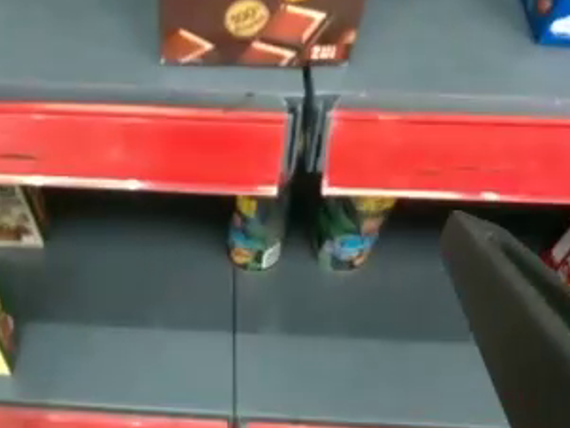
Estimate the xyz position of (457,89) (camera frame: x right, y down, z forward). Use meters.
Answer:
(0.079, -0.058, 0.315)

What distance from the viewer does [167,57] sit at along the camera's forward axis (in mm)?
302

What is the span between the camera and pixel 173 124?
0.302m

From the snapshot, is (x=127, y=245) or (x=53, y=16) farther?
(x=127, y=245)

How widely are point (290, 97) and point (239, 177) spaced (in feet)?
0.162

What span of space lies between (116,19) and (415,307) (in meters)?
0.446

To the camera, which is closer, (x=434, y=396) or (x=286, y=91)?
(x=286, y=91)

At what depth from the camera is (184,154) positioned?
314mm

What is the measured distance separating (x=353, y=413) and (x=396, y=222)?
236 millimetres

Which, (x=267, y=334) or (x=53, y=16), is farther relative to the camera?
(x=267, y=334)

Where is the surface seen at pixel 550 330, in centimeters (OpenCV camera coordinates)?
(3.7, 1.7, 9.7)

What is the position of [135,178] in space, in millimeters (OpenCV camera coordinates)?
(-78, -19, 317)

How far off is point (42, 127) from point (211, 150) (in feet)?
0.279

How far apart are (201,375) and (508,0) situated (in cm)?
38.6

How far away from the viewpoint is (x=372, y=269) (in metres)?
0.672

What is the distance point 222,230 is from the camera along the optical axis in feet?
2.231

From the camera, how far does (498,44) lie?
33.8 cm

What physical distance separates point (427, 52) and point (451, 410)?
0.374 meters

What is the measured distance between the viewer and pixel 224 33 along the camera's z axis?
300 millimetres

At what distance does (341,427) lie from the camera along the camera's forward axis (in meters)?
0.564

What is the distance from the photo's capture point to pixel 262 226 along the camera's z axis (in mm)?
607
